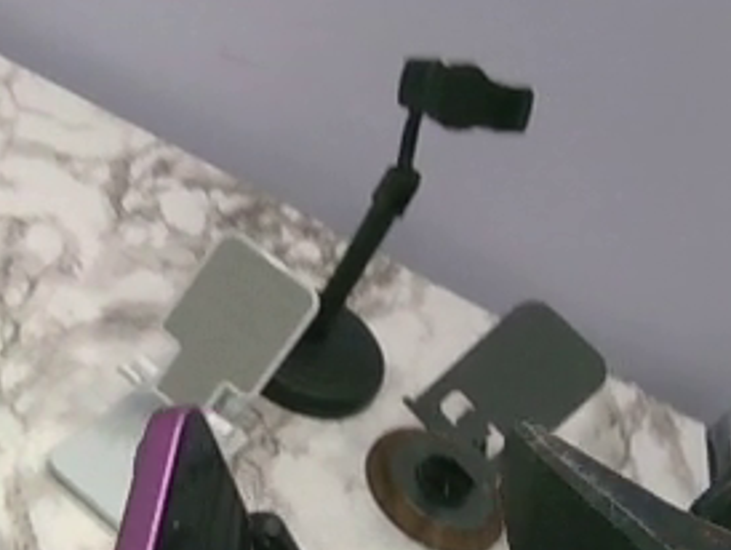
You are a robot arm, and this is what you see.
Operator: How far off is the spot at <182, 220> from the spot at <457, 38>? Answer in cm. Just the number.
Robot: 23.5
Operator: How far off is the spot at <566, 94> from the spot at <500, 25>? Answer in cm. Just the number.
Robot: 7.0
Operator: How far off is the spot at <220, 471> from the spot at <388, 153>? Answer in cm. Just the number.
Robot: 62.0
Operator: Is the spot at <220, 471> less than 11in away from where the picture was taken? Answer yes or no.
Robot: Yes.
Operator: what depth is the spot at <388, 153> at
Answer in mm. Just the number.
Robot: 820
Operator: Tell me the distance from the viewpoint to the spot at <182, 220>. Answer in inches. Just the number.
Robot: 29.2
